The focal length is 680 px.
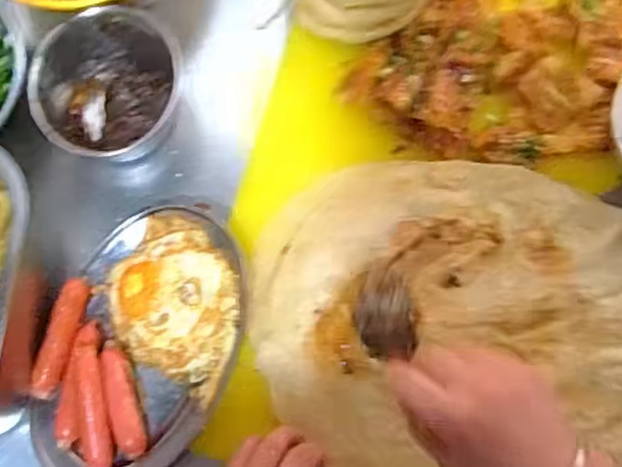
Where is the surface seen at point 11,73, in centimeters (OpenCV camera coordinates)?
(-25.3, -13.5, 55.8)

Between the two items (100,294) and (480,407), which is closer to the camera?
(480,407)

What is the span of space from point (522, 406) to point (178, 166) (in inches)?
14.14

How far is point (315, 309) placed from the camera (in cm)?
53.5

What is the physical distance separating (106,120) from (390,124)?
239 millimetres

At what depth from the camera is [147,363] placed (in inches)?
20.68

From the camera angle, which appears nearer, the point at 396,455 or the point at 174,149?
the point at 396,455

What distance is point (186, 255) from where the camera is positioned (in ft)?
1.755

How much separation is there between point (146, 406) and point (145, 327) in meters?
0.069

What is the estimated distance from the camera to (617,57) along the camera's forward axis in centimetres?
59.5

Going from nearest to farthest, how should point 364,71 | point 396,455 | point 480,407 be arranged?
point 480,407 < point 396,455 < point 364,71

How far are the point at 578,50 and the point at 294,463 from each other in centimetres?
39.1

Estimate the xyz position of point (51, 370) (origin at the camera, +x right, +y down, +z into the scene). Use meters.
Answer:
(-0.215, 0.113, 0.522)

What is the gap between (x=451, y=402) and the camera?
15.72 inches

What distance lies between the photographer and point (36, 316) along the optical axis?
0.518 meters

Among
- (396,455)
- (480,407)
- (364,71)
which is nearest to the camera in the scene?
(480,407)

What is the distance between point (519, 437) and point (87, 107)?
16.93 inches

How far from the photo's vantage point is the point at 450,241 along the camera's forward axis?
560 millimetres

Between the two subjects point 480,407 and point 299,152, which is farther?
point 299,152

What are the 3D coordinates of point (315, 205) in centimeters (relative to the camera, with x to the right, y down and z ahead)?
(0.0, -2.0, 56.5)

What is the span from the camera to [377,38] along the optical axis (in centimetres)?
59.0

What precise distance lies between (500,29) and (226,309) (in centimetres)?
30.4

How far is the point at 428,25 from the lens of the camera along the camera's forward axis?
58.7 cm
